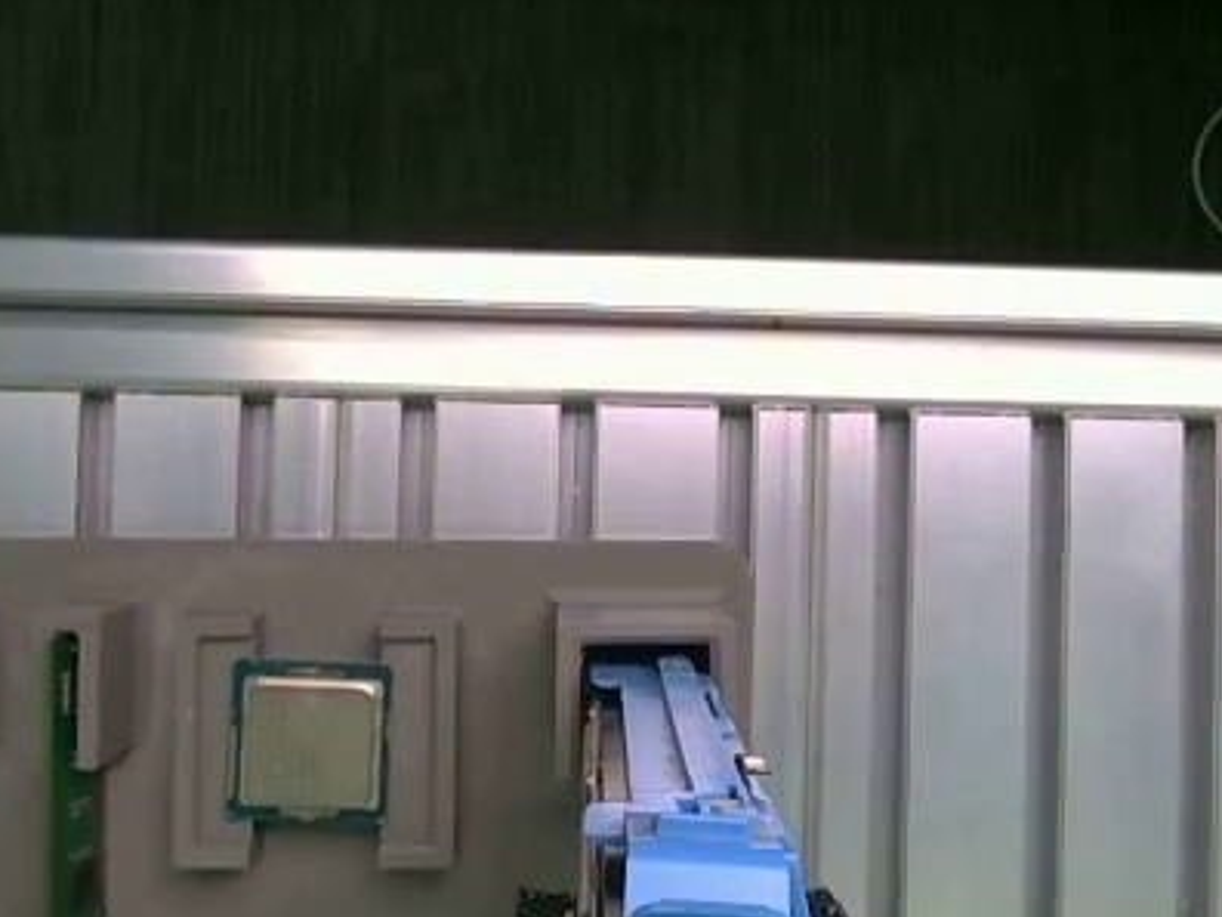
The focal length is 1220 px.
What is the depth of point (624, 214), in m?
1.125
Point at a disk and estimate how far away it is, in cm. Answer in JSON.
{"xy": [692, 853], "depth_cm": 13.4}
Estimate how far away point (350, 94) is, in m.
1.120
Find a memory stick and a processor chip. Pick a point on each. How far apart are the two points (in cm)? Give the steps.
Memory stick: at (78, 869), depth ~ 27.7 cm
Processor chip: at (310, 739), depth ~ 27.9 cm
Offset in the image plane ~ 6.0 cm
Depth offset = 27.9 - 27.7 = 0.2 cm
Straight-line distance = sqrt(offset in the image plane**2 + depth offset**2) = sqrt(6.0**2 + 0.2**2) = 6.0 cm
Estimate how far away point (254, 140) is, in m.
1.116
